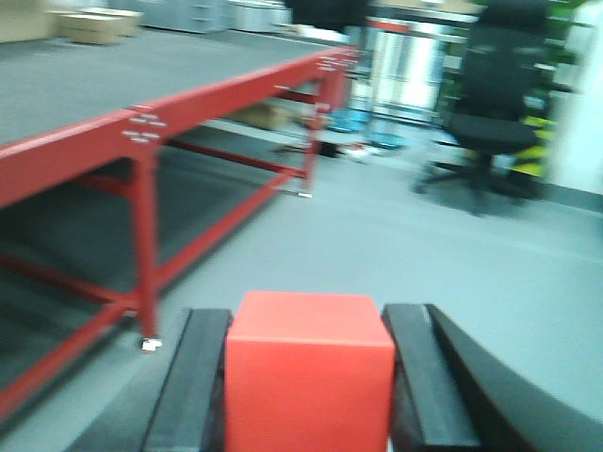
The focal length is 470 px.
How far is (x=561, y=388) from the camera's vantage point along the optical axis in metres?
1.493

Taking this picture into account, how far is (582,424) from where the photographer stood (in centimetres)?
6.9

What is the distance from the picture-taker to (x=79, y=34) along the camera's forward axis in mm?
1869

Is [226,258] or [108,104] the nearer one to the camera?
[108,104]

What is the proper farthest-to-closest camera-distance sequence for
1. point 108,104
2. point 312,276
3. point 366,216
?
point 366,216, point 312,276, point 108,104

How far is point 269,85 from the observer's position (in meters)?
1.807

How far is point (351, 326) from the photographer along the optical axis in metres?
0.101

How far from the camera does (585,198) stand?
9.382 feet

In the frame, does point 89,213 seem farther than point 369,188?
No

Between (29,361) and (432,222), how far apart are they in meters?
1.855

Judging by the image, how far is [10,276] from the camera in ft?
5.773

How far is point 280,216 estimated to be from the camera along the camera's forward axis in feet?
7.691

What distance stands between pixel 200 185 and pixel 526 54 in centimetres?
206.1

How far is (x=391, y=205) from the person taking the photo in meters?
2.574

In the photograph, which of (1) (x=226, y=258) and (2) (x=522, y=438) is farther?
(1) (x=226, y=258)

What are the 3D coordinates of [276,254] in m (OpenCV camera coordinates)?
(-0.112, 0.201, 2.025)

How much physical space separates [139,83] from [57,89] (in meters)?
0.235

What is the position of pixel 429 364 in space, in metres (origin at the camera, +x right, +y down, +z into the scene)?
(0.025, 0.031, 0.093)

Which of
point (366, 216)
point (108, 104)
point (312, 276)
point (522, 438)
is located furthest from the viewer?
point (366, 216)

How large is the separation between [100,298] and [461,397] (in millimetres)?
1593

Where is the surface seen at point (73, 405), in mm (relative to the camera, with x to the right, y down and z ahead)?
(-622, 539, 1283)

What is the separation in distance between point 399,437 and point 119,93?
132.2 centimetres

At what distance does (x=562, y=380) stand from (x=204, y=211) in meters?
1.638
